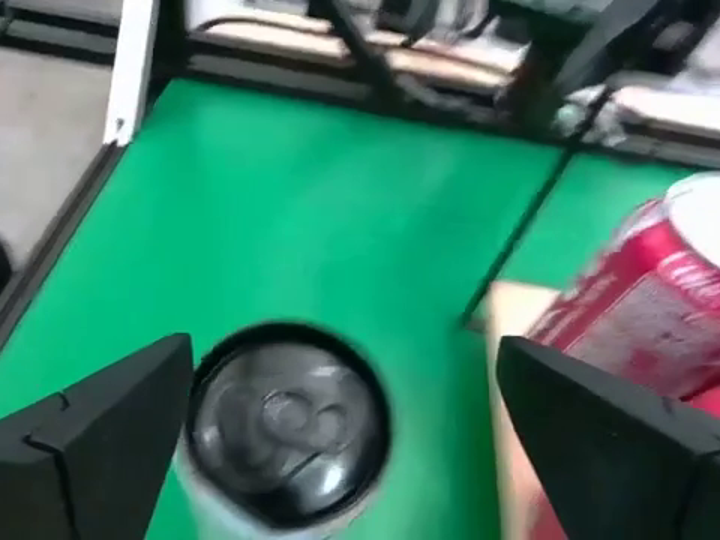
Question: Given the gripper's current pointing direction, how far ahead of the fingertips is the red cola can at pixel (665, 314) (centimetres)?
Answer: 5.9 centimetres.

Question: Sideways adjustment for the red cola can at pixel (665, 314) (centimetres)?
Answer: 11.7 centimetres right.

